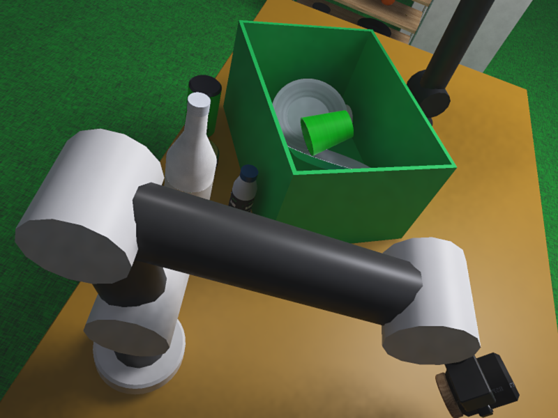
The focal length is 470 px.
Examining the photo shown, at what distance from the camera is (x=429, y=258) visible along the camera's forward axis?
501mm

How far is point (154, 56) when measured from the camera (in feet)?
7.414

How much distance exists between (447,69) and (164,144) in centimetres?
123.6

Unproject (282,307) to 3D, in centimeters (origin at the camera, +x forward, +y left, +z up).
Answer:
(80.3, -0.5, -17.0)

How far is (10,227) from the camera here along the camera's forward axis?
1.550 m

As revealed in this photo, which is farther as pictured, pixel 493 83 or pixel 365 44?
pixel 493 83

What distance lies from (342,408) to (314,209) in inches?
12.52

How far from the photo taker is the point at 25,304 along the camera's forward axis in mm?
1409

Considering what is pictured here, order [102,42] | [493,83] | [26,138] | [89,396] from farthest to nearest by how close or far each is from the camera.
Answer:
[102,42], [26,138], [493,83], [89,396]

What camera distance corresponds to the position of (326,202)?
77.8 centimetres

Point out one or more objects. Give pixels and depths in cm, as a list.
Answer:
- cup (326,130): 91.6 cm
- bottle (244,189): 80.4 cm

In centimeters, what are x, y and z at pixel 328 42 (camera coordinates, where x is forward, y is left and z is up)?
(100.1, -10.6, 35.9)

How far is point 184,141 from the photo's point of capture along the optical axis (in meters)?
0.667

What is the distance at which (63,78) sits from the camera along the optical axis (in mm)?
2027

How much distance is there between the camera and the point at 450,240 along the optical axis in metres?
0.991

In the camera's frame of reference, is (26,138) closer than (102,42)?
Yes

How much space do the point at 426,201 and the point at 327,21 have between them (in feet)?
2.644

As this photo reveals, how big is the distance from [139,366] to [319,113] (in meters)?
0.630
